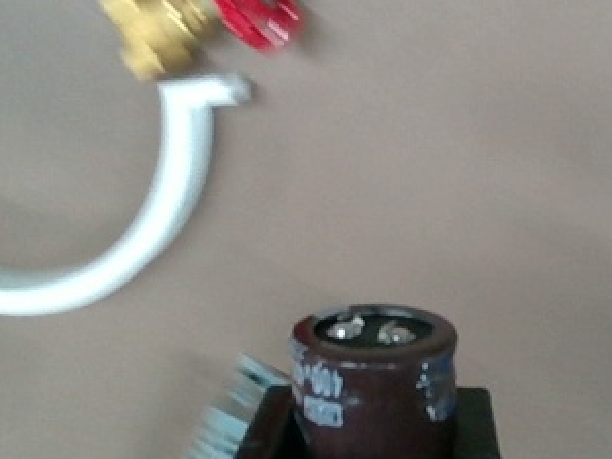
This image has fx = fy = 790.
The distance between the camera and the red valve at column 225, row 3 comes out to twenty-nine centimetres.
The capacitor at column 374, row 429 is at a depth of thirteen centimetres.
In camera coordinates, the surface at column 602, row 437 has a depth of thirty-five centimetres.
